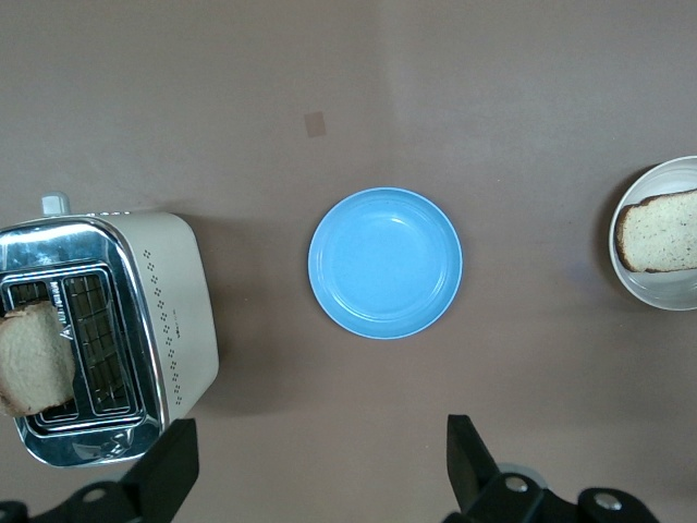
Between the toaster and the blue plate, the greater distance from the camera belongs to the blue plate.
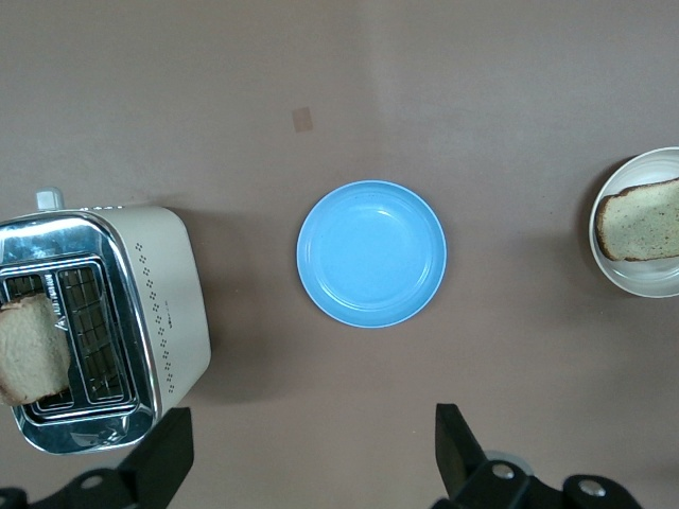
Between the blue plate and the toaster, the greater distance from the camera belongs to the blue plate.
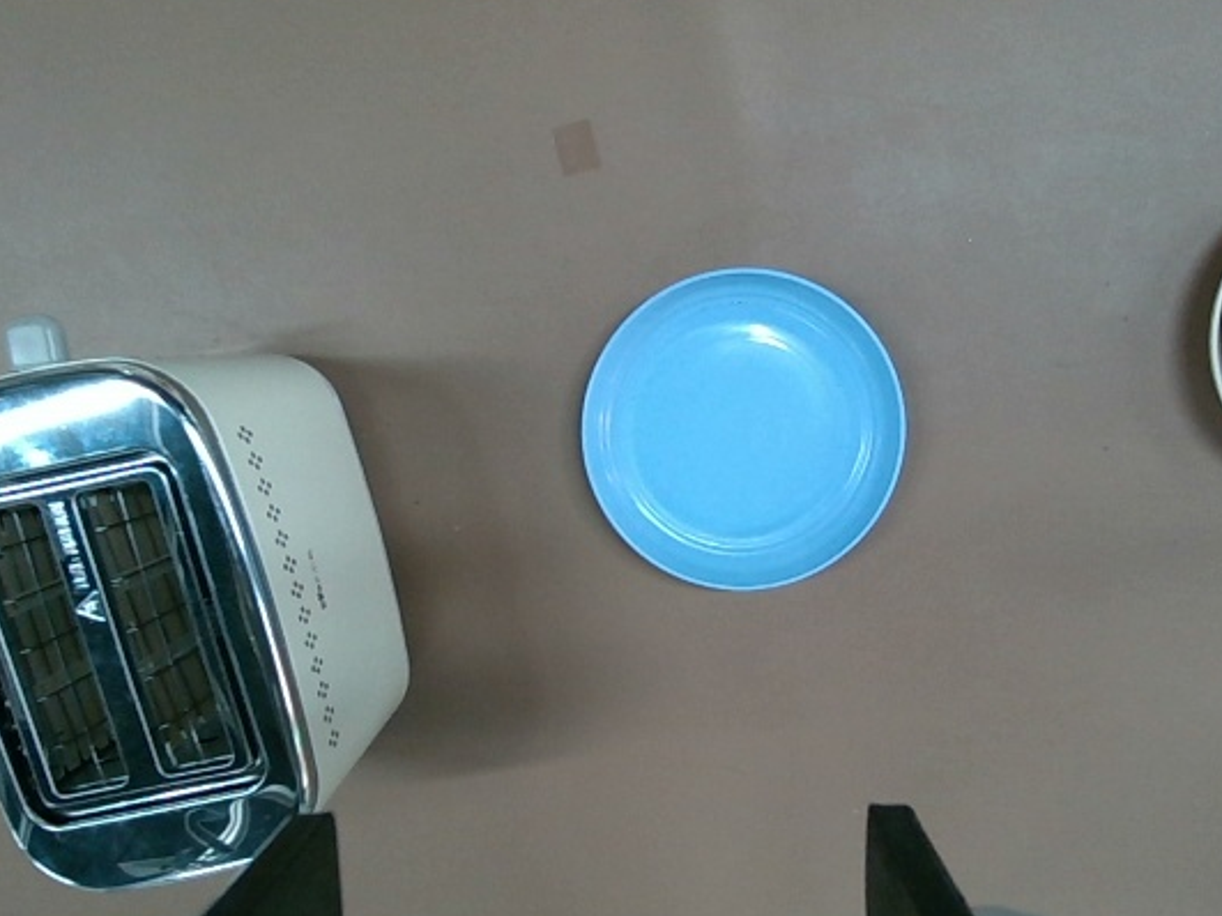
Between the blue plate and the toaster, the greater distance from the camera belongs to the blue plate.
